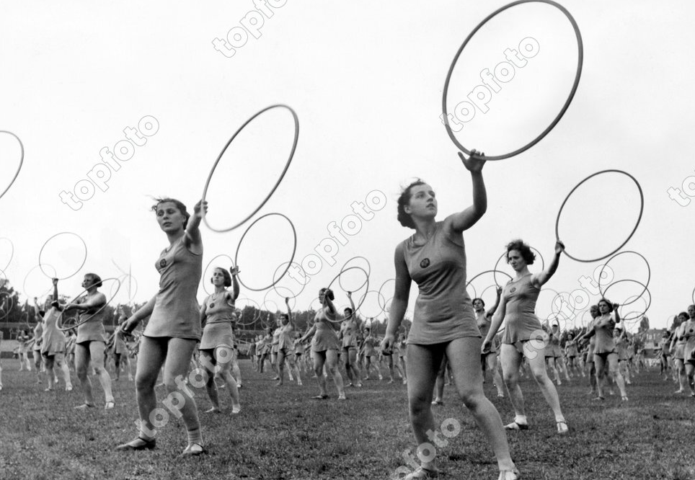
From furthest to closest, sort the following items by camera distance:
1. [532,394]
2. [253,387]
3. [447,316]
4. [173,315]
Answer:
[253,387] → [532,394] → [173,315] → [447,316]

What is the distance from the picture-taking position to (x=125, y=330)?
7678 mm

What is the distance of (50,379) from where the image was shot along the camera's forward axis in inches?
662

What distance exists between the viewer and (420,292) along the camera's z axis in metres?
5.77

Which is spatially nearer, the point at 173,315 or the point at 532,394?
the point at 173,315

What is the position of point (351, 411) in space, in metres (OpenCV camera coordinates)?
(0.07, 3.01, 12.13)

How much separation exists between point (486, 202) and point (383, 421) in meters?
6.07

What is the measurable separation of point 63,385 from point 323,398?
27.7ft

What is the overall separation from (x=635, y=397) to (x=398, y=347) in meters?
10.6

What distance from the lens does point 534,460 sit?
6.90 metres

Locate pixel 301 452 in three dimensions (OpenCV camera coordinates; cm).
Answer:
(-48, 223, 726)

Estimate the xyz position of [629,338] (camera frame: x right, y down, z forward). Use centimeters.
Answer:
(1232, 431, 3023)

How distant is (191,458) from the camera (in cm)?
672

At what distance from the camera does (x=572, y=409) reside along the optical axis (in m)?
12.8

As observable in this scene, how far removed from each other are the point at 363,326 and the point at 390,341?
25803 millimetres

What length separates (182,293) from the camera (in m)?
7.12

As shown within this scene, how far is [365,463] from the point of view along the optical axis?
6618mm

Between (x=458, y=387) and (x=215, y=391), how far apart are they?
6.91 m

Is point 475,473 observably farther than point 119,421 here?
No

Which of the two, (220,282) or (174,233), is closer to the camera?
(174,233)

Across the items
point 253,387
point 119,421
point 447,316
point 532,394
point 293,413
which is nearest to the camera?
point 447,316

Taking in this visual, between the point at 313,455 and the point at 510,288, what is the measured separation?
4100 mm

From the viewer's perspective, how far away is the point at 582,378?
27.8 metres
